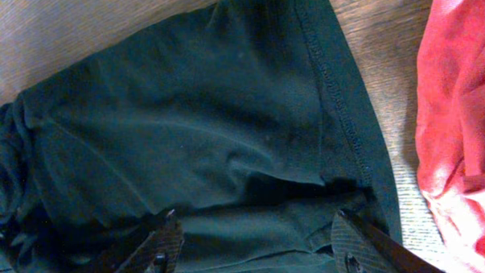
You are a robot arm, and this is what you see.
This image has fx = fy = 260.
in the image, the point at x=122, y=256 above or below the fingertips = below
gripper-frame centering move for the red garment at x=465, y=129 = 0.084 m to the right, 0.028 m up
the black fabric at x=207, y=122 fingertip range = 0.115 m
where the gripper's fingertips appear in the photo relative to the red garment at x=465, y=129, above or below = below
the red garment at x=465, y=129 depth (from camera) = 0.103 m
